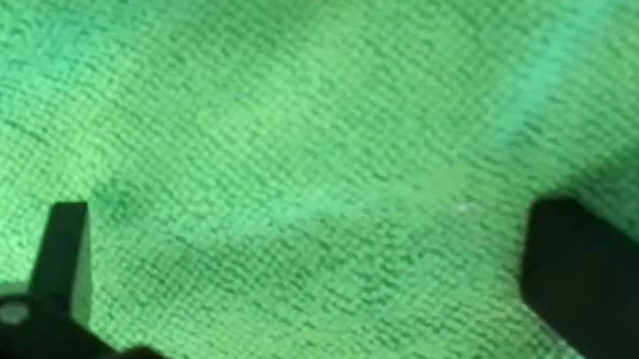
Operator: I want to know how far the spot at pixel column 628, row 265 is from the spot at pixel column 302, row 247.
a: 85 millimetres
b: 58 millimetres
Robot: b
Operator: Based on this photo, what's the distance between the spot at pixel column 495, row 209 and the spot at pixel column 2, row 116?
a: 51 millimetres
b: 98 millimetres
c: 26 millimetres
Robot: b
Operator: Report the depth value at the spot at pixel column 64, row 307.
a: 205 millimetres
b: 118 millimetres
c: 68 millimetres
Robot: b
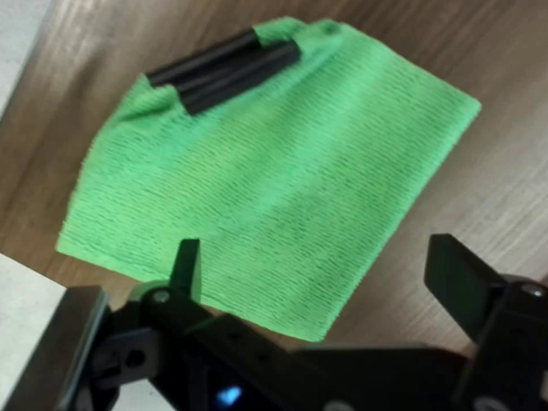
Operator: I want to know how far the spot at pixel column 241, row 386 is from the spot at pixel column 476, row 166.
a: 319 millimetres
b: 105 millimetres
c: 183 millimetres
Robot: c
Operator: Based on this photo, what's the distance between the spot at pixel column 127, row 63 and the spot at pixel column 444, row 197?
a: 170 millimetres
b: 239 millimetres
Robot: a
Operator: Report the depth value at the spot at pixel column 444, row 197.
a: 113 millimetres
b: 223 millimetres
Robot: b
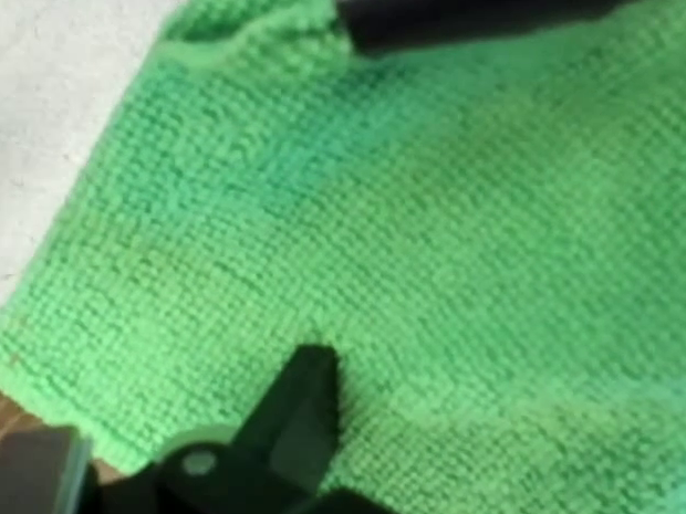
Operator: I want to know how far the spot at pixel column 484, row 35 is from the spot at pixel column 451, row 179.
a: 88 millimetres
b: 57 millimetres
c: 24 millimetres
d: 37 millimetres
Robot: c
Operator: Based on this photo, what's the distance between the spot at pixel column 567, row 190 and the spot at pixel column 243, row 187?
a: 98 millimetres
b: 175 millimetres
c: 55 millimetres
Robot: c
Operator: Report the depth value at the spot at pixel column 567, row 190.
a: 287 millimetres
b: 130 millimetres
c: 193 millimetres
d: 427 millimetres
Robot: b
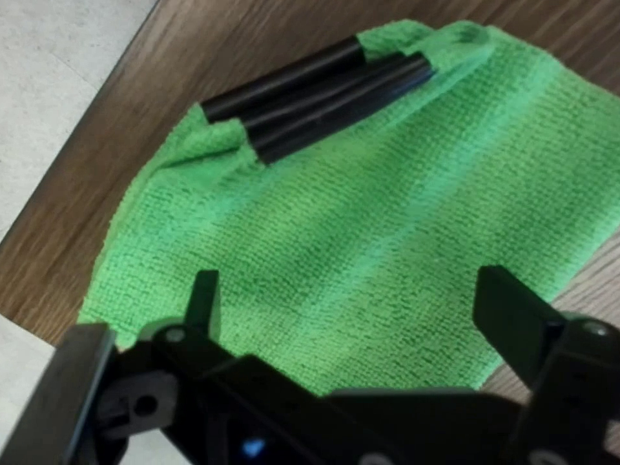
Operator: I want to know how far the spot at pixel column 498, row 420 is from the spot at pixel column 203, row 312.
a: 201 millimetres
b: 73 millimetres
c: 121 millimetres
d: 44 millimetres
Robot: b
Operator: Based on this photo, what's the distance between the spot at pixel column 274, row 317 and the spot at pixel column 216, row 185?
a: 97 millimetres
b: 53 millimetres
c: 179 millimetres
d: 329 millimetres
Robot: b
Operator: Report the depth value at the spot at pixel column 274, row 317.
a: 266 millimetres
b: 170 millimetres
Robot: b
